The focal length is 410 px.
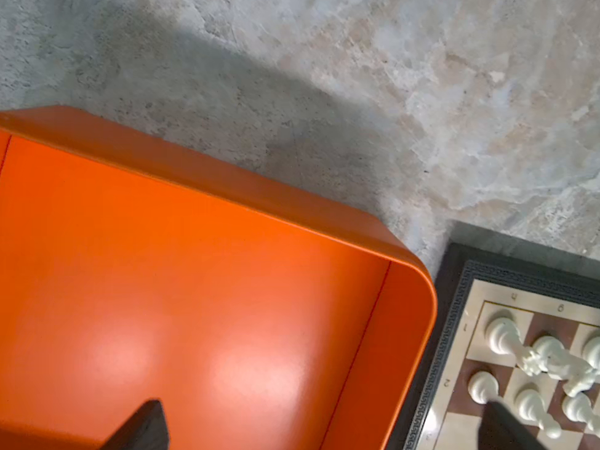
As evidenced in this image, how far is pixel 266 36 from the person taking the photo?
0.184 m

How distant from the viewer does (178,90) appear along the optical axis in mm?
186

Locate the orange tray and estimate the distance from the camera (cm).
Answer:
(122, 282), 20.4 cm

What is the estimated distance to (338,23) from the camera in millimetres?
186

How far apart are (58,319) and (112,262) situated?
3.6 cm

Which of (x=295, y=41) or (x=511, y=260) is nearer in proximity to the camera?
(x=295, y=41)

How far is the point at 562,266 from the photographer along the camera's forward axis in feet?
0.779

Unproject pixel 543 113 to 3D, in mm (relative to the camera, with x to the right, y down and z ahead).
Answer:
(130, -56, 210)

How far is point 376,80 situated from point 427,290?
0.312 feet

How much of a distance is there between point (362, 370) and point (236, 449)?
8.0 centimetres

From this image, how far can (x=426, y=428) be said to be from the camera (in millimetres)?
235

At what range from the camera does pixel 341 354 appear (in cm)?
23.0

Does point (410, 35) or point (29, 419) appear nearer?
point (410, 35)

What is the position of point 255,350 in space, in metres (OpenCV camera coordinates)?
(-0.022, 0.059, 0.223)

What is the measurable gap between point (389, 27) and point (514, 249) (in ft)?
0.441

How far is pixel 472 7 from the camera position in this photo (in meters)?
0.190

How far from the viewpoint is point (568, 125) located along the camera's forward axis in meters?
0.214

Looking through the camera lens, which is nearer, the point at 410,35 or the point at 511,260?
the point at 410,35
